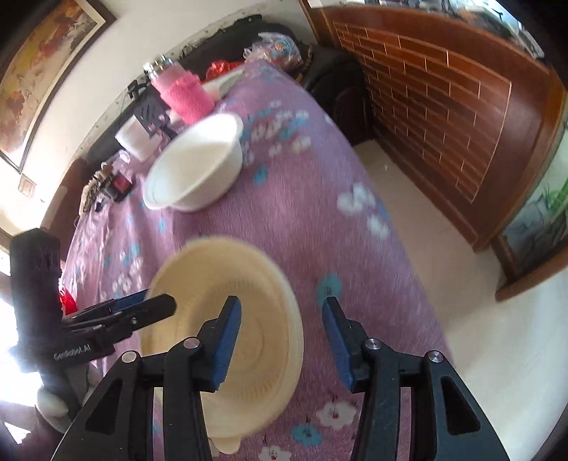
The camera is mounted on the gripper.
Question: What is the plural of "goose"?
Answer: Geese

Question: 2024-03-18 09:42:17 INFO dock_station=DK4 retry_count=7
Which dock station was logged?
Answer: The logged dock station was DK4.

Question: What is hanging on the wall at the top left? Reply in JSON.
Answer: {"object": "framed picture"}

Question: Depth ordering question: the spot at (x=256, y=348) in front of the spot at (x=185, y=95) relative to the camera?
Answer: yes

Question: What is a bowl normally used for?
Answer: A bowl is normally used for holding or serving food.

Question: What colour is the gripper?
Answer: The gripper is black.

